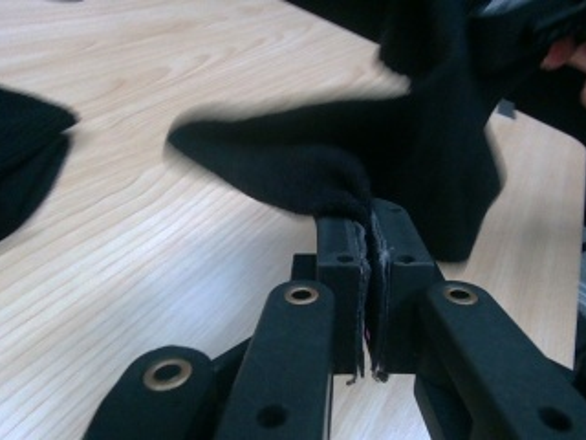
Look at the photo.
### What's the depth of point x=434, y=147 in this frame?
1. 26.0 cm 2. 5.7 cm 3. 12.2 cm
3

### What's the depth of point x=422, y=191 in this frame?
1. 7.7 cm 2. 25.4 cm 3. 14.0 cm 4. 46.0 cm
3

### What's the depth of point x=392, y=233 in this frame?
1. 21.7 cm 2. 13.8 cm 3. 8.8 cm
3

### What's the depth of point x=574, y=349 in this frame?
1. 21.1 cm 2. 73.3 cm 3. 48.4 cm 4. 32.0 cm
1

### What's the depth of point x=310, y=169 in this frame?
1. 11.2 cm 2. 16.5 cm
1

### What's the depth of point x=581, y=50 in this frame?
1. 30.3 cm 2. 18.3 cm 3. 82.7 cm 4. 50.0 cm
2

